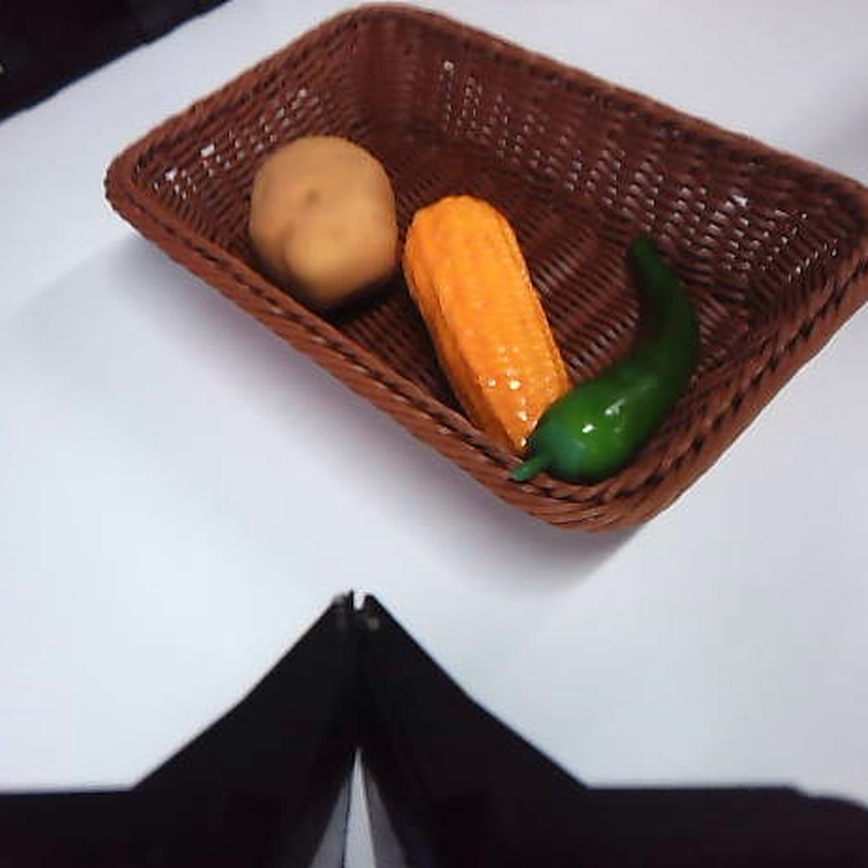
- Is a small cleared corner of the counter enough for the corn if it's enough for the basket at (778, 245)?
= yes
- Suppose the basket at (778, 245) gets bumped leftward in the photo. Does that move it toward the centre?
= yes
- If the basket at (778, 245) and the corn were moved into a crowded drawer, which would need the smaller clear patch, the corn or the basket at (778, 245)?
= the corn
